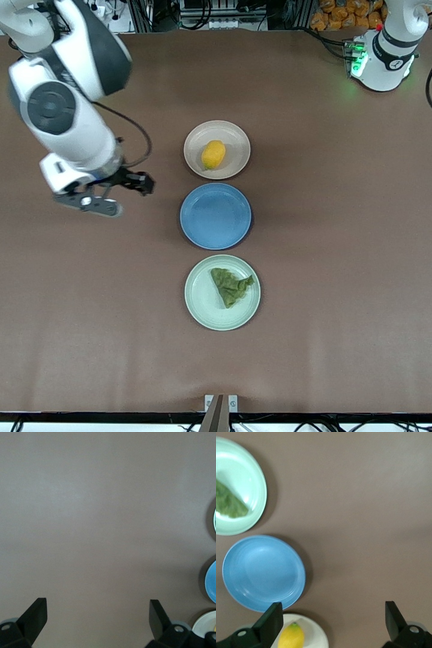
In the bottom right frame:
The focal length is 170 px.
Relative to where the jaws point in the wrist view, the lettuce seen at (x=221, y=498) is 13 centimetres up.
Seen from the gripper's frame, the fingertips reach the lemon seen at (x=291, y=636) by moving 12 centimetres left, 21 centimetres down and 25 centimetres forward.
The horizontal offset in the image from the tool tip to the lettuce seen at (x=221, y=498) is 26 centimetres left.
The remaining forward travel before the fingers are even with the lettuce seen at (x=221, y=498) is 23 centimetres.
